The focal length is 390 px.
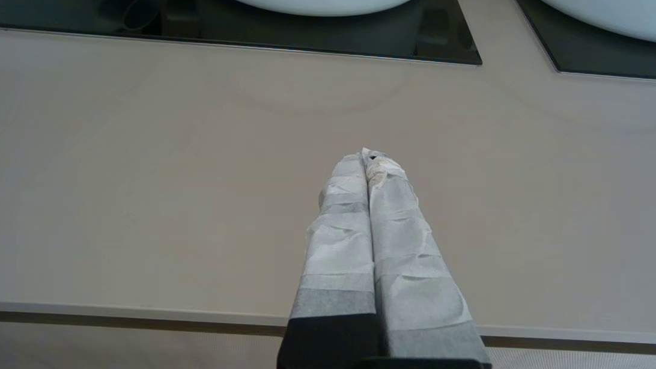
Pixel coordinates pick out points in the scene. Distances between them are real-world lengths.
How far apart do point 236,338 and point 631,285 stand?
0.259 metres

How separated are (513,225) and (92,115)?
13.53 inches

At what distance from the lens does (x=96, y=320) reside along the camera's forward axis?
0.226 m

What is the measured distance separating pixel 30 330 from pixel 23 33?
309 millimetres

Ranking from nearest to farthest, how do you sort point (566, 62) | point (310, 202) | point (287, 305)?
point (287, 305) → point (310, 202) → point (566, 62)

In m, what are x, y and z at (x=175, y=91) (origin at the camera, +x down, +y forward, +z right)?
(-0.083, 0.343, -0.135)

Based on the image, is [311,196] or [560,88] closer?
[311,196]

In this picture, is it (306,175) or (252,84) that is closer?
(306,175)

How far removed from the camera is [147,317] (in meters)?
0.227

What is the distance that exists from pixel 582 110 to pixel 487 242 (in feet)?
0.637

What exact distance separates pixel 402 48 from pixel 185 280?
0.306 metres

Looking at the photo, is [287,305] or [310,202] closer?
[287,305]

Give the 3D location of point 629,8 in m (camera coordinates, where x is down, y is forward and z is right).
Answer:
(-0.188, 0.402, 0.323)

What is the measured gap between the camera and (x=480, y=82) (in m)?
0.376

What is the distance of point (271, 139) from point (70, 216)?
0.151 meters

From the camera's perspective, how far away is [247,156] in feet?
0.992

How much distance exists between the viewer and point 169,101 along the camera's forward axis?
0.335 m

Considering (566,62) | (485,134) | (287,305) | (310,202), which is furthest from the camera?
(566,62)

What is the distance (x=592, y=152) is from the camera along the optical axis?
1.068ft

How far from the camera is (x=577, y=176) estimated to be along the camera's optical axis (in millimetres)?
308

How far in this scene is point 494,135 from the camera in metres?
0.332

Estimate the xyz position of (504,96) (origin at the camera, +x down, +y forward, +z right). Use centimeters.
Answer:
(-8.5, 36.6, 17.0)

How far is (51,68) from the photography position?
35.4 cm
